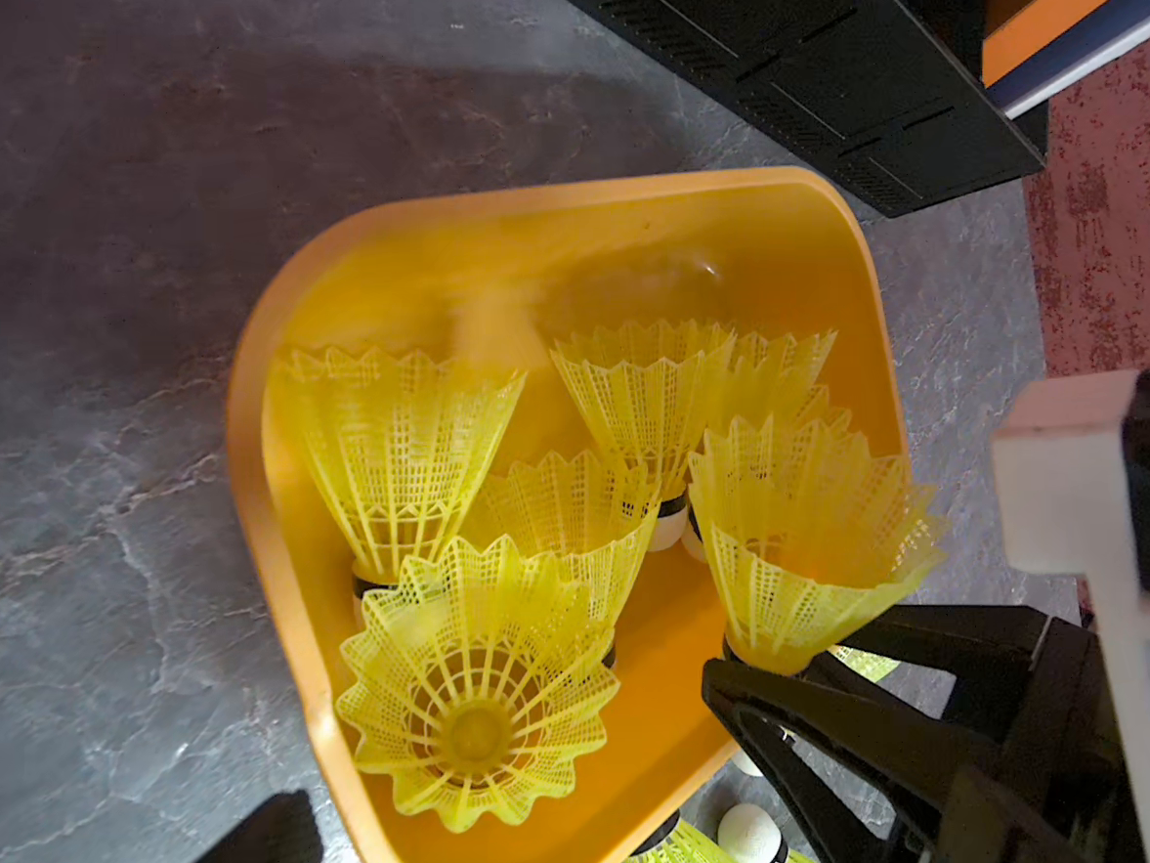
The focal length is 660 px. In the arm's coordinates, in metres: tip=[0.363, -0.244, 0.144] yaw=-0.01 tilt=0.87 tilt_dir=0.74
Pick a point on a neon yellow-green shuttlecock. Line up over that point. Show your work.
Neon yellow-green shuttlecock: pixel (482, 689)
Going straight down, the gripper lands at: (396, 690)
Offset right in the picture: about 0.024 m
Offset up in the picture: about -0.005 m
Picture right, in the arm's axes = (cos(yaw), sin(yaw)) = (cos(-0.01), sin(-0.01)) = (1.000, -0.010)
Picture up, in the arm's axes = (-sin(yaw), cos(yaw)) = (0.010, 1.000)
Move = offset right * picture right + offset up * picture up = 0.024 * (1.000, -0.010) + (-0.005) * (0.010, 1.000) = (0.024, -0.005) m
Target = tip + move = (0.363, -0.244) + (0.024, -0.005) = (0.387, -0.249) m
Length of the move = sqrt(0.024^2 + (-0.005)^2) = 0.025 m
Lined up already (within 0.02 m)? 0.025 >= 0.02, so no
